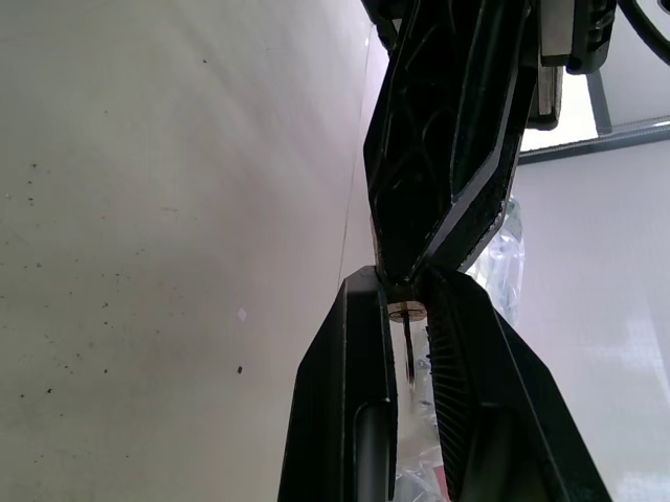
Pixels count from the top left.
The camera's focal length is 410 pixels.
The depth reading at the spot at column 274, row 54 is 28.1 cm.
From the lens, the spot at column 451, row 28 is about 8.6 cm away.
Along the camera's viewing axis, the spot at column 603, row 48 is 11.0 cm out.
